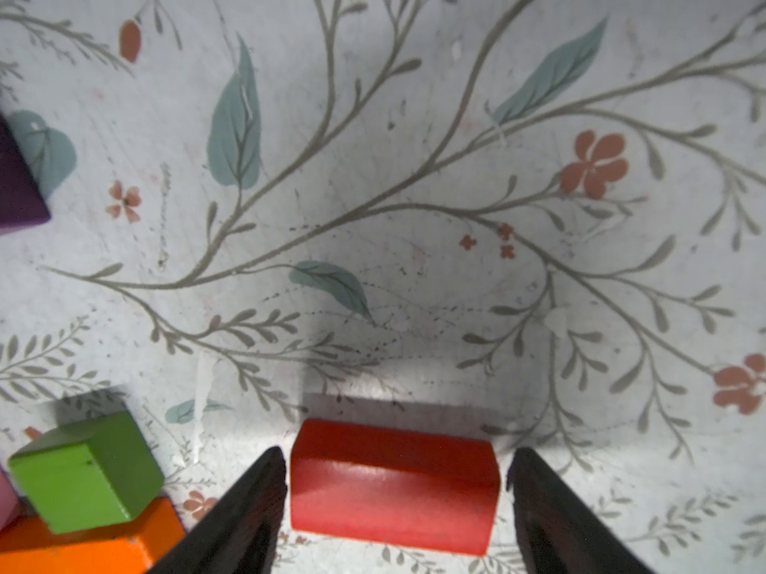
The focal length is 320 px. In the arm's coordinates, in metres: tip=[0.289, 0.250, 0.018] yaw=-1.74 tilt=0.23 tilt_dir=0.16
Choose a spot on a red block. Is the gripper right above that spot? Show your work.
Red block: at (380, 485)
Where the gripper would land: (404, 465)
Offset right in the picture ≈ -0.006 m
Offset up in the picture ≈ -0.001 m
Picture right, in the arm's axes = (cos(yaw), sin(yaw)) = (cos(-1.74), sin(-1.74)) = (-0.168, -0.986)
Picture up, in the arm's axes = (-sin(yaw), cos(yaw)) = (0.986, -0.168)
Move = offset right × picture right + offset up × picture up = -0.006 × (-0.168, -0.986) + (-0.001) × (0.986, -0.168) = (0.000, 0.006) m
Target = tip + move = (0.289, 0.250) + (0.000, 0.006) = (0.289, 0.256) m
Length of the move = √(0.000² + 0.006²) = 0.006 m
Lined up (within 0.02 m)? 0.006 < 0.02, so yes
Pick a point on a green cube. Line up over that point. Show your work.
Green cube: at (86, 473)
Where the gripper would land: (404, 465)
Offset right in the picture ≈ -0.097 m
Offset up in the picture ≈ -0.005 m
Picture right, in the arm's axes = (cos(yaw), sin(yaw)) = (cos(-1.74), sin(-1.74)) = (-0.168, -0.986)
Picture up, in the arm's axes = (-sin(yaw), cos(yaw)) = (0.986, -0.168)
Move = offset right × picture right + offset up × picture up = -0.097 × (-0.168, -0.986) + (-0.005) × (0.986, -0.168) = (0.011, 0.096) m
Target = tip + move = (0.289, 0.250) + (0.011, 0.096) = (0.300, 0.346) m
Length of the move = √(0.011² + 0.096²) = 0.097 m
Lined up already (within 0.02 m)? 0.097 ≥ 0.02, so no
